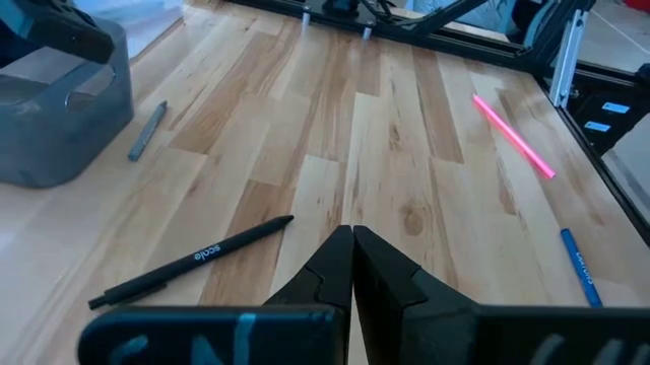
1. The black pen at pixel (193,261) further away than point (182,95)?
no
